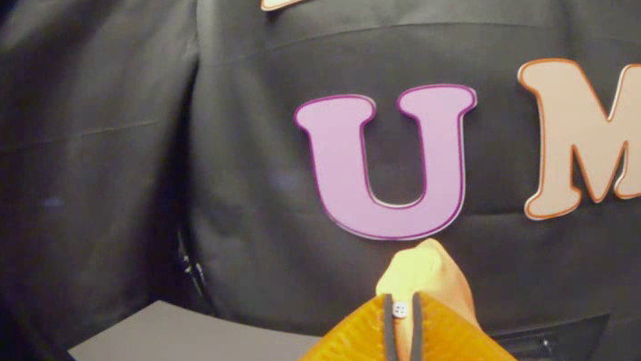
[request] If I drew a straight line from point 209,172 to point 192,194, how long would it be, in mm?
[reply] 82
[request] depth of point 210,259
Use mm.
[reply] 657
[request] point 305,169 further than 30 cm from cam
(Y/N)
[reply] Y
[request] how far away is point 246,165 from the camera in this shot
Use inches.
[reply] 23
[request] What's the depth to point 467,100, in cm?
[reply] 40
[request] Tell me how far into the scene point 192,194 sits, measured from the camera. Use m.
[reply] 0.63
